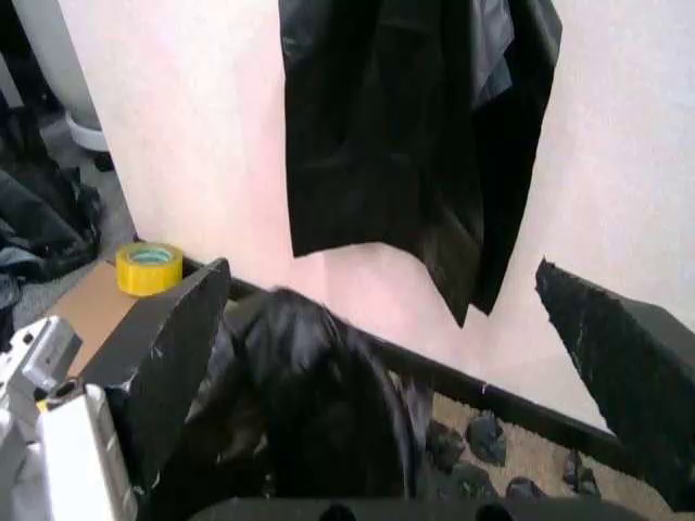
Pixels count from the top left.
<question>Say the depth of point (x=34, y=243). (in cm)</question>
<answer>The estimated depth of point (x=34, y=243) from the camera is 77.0 centimetres.</answer>
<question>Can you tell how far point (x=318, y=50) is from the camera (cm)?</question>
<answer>The distance from the camera to point (x=318, y=50) is 36.1 centimetres.</answer>
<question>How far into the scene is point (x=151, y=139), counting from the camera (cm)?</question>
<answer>The distance from the camera to point (x=151, y=139) is 63.9 centimetres.</answer>
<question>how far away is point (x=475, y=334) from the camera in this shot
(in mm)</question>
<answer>From the viewpoint of this photo, point (x=475, y=334) is 547 millimetres away.</answer>
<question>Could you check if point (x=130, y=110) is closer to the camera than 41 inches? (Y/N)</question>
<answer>Y</answer>
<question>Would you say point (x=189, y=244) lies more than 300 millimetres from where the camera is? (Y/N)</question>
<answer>Y</answer>
